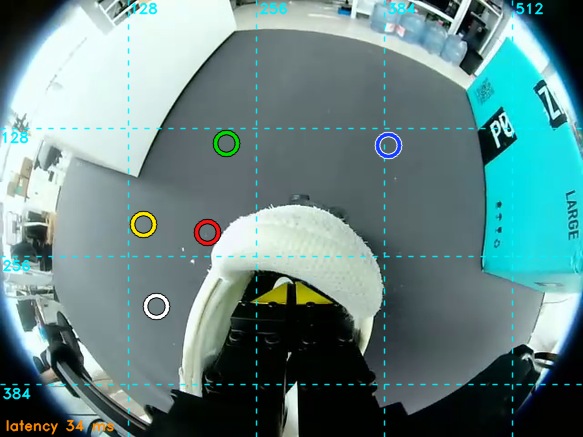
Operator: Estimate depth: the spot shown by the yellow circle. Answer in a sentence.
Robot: It's 16.0 centimetres away.
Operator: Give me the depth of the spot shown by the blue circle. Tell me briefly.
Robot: Estimated at 15.7 centimetres.
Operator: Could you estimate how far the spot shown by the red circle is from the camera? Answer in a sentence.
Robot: The spot shown by the red circle sits about 15.4 centimetres away.
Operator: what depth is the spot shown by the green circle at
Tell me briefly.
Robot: Depth: 16.7 centimetres.
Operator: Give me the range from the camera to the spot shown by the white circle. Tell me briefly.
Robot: Looks like 14.5 centimetres.
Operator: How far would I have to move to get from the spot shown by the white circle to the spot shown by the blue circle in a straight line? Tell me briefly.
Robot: Just about 27.9 centimetres.
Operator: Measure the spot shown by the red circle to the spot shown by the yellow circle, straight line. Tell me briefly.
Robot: Roughly 8.6 centimetres.
